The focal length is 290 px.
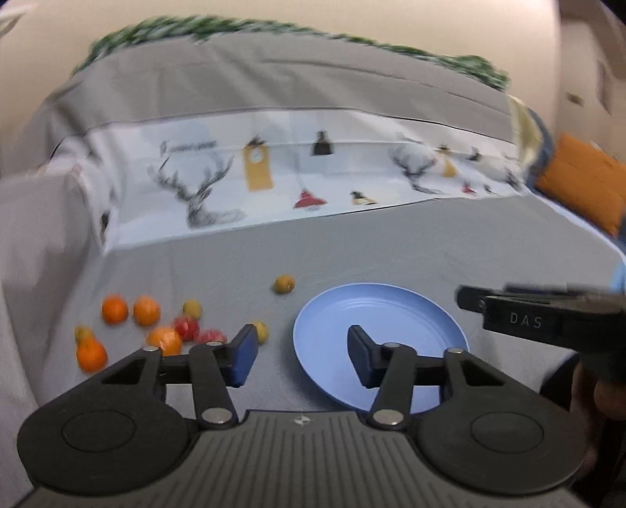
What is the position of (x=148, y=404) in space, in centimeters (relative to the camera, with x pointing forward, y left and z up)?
(5.9, 3.9, -3.6)

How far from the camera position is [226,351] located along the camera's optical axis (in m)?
0.10

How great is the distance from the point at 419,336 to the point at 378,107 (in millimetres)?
648

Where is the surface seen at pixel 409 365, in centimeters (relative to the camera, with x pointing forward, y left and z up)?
(8.6, -3.4, -3.4)

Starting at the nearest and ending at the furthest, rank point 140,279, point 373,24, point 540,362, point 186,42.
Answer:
point 540,362, point 140,279, point 186,42, point 373,24

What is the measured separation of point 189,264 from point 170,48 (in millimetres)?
525

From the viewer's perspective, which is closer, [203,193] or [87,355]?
[87,355]

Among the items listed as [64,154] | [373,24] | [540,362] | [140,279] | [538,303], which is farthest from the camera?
[373,24]

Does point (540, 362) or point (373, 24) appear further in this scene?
point (373, 24)

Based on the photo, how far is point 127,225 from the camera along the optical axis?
53.6 cm

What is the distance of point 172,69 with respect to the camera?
0.51 meters

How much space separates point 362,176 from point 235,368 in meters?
0.73

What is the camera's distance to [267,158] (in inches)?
25.96

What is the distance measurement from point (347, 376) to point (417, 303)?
147 mm

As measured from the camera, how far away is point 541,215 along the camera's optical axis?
797mm

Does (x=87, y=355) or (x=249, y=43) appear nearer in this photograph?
(x=87, y=355)

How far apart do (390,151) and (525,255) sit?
458 millimetres

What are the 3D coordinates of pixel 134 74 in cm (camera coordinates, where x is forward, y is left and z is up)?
(48.0, 39.1, 42.9)

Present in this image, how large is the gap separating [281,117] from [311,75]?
14.3 centimetres

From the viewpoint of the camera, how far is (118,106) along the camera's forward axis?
47.6 cm

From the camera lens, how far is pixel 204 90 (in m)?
0.56

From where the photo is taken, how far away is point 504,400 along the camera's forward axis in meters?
0.06

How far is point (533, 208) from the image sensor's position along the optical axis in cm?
85.8
